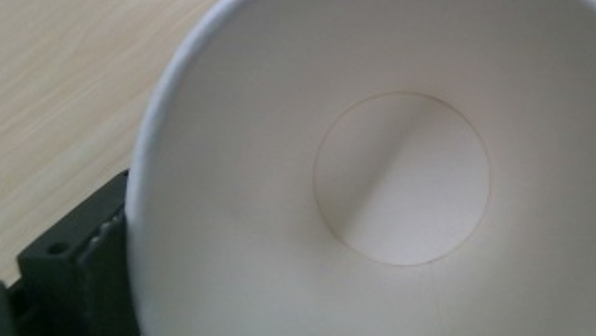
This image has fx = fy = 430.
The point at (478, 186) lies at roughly 11.3cm from the camera.
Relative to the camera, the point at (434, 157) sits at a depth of 11.5cm.
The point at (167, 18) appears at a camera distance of 22.5cm.
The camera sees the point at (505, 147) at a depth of 9.6cm.
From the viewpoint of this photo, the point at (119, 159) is 20.3cm away.
